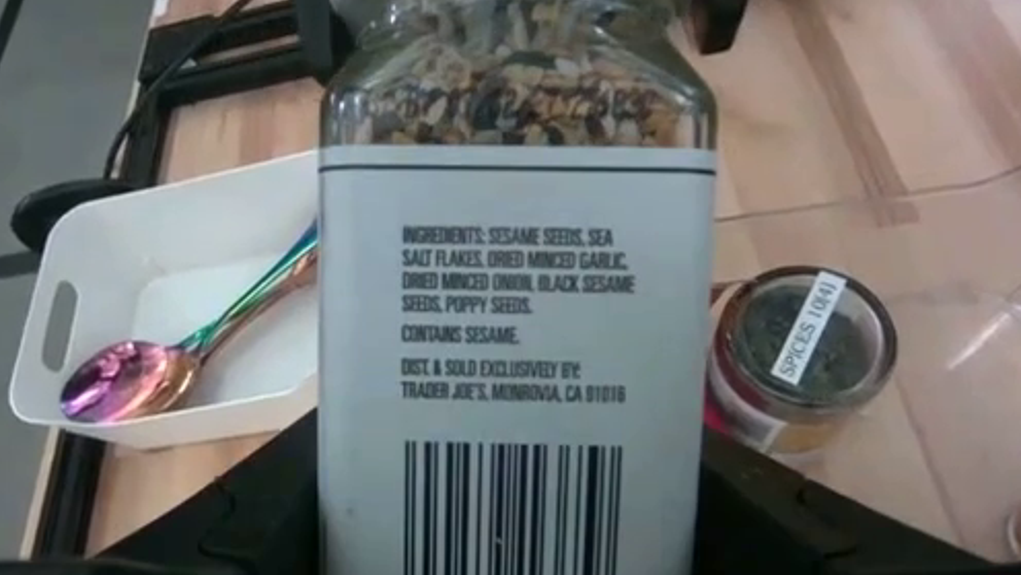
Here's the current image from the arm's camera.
Which side border of the image, right or left, has less space between it and the seasoning jar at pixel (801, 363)?
Answer:
right
Would swinging the camera left bring the white tray at pixel (155, 254) closer to the middle of the image?
Answer:
yes
Which half of the photo could you skip when looking for the seasoning jar, left or right?
Answer:
left
